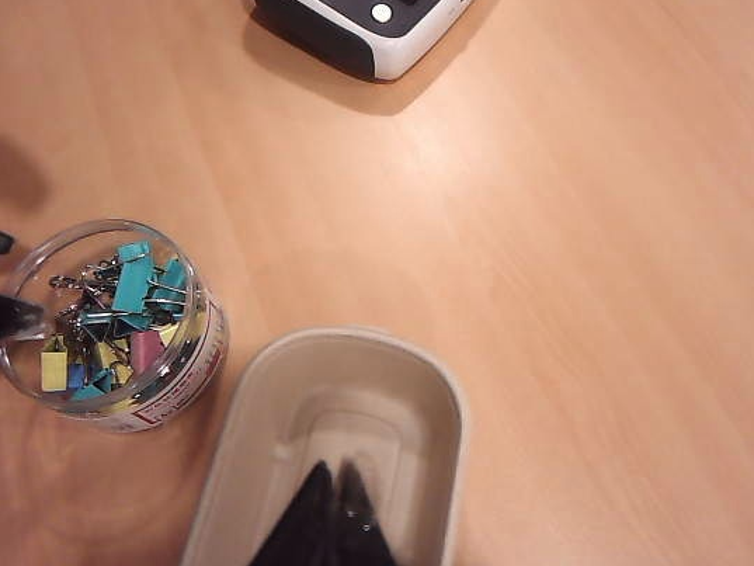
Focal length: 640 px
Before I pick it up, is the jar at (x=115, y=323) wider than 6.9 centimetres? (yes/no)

yes

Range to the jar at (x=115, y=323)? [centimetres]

34.0 centimetres

